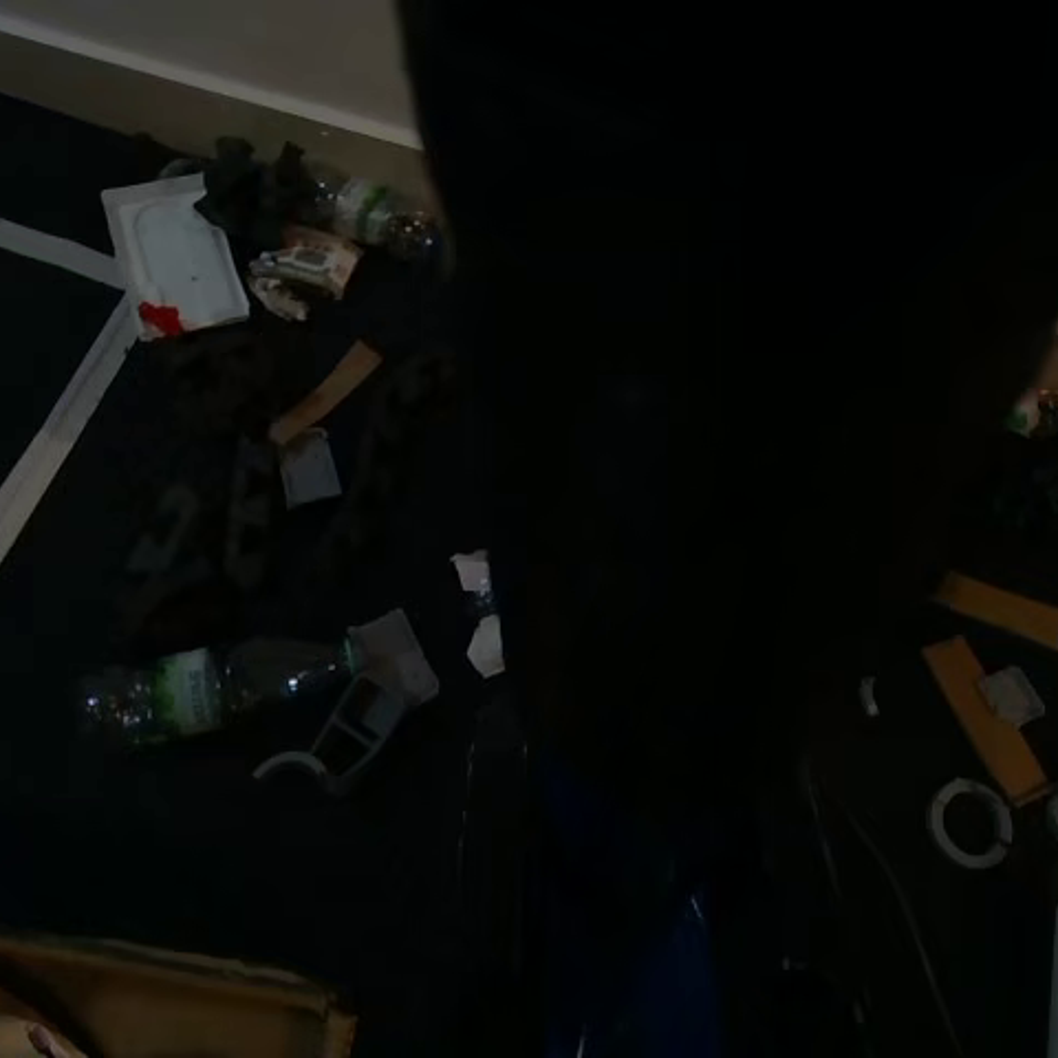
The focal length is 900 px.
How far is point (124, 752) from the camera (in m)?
0.660
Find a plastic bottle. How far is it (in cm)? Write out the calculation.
Location: (190, 693)
Edge pixels: (83, 717), (352, 657)
Size in the image = √((352 - 83)² + (717 - 657)²) = 276 px
Actual size ≈ 20.0 cm
Distance = focal length · actual size / size in the image = 900 · 20.0 / 276 = 65.2 cm
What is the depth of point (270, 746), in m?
0.662
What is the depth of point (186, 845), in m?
0.640
